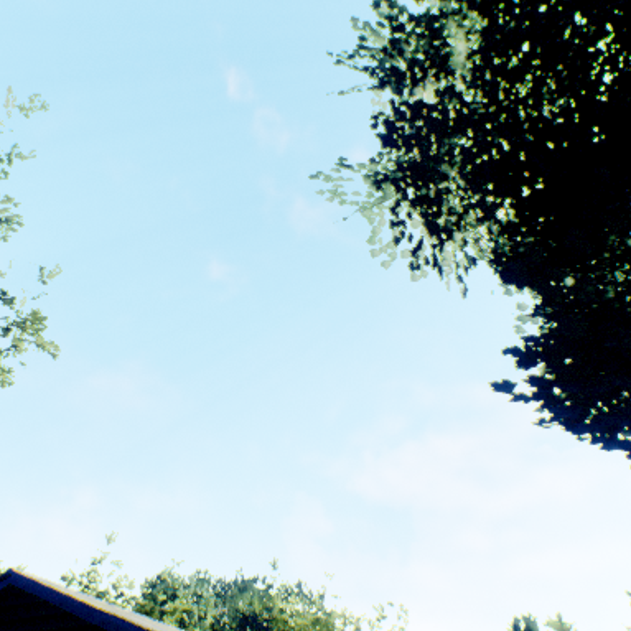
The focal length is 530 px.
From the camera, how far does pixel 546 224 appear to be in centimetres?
1381

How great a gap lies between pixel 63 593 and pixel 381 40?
18563 millimetres

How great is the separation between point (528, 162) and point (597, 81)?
10.6 feet

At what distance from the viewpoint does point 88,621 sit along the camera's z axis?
7841 mm

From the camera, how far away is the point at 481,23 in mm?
16955

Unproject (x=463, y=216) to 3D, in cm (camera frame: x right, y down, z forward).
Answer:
(379, -267, 1491)

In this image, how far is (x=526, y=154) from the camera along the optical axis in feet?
42.2

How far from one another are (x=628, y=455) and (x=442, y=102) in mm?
8616

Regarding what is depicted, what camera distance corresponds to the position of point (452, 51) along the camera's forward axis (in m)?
18.3

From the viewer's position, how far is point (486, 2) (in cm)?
1162

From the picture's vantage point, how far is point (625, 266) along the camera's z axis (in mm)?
14488

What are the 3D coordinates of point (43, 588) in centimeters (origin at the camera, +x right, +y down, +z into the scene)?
(-433, 431, 780)

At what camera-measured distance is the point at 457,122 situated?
42.5 feet

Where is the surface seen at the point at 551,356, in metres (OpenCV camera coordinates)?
(4.64, 0.82, 11.68)

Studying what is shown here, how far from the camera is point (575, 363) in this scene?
11.6 meters
